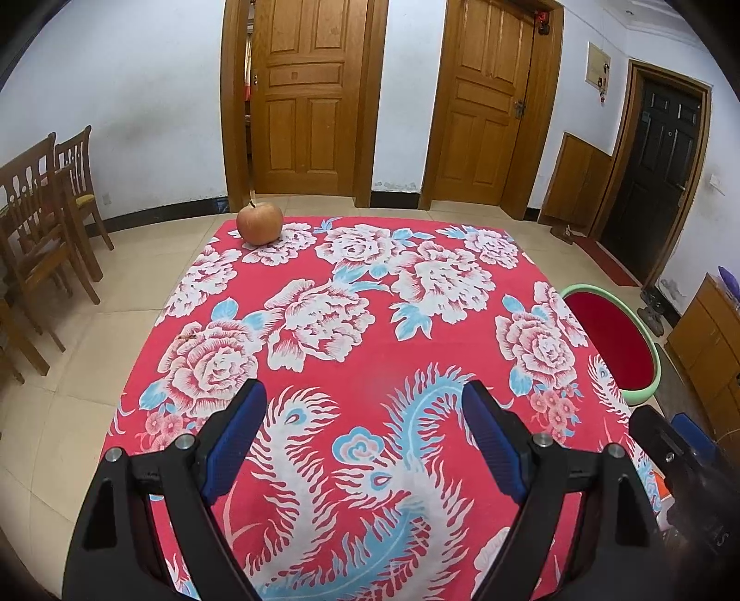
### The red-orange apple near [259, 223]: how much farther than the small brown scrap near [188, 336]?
Depth difference is 112 mm.

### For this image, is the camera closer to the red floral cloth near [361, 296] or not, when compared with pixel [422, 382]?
No

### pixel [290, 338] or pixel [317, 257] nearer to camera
Going with pixel [290, 338].

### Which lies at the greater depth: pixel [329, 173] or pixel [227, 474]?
Pixel [329, 173], it's more distant.

